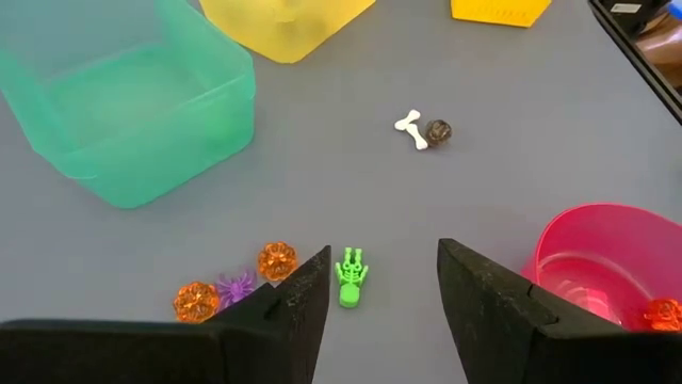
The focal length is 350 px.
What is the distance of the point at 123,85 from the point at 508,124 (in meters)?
0.332

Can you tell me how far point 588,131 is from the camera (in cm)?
30.0

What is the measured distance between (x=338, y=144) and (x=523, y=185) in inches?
5.72

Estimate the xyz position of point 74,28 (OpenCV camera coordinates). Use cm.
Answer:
(-22.1, -13.7, 28.0)

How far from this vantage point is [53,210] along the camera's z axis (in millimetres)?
222

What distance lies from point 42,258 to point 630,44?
57.5 cm

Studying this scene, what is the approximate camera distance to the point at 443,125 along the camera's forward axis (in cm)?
27.2

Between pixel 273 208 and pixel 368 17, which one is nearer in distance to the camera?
pixel 273 208

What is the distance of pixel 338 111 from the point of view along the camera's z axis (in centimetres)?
29.1

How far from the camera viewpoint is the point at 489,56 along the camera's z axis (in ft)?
1.159

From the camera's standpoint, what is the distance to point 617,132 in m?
0.304

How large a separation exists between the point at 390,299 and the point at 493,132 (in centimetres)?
17.3

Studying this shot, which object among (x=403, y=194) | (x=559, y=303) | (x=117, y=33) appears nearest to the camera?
(x=559, y=303)

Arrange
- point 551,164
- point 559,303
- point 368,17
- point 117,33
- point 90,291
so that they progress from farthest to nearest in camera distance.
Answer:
point 368,17 → point 117,33 → point 551,164 → point 90,291 → point 559,303

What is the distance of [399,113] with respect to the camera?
295 mm

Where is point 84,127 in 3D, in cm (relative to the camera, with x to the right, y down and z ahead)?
(-19.9, -5.2, 26.2)

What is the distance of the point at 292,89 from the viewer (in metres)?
0.302

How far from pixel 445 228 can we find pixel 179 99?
0.771 ft

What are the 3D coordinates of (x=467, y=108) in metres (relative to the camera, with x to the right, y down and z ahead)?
(0.109, -0.077, 0.305)

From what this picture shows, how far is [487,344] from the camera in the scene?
0.241 feet

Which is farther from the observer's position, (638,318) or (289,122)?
(289,122)

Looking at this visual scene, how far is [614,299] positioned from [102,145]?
31.0 centimetres

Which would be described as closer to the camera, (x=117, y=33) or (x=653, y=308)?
(x=653, y=308)
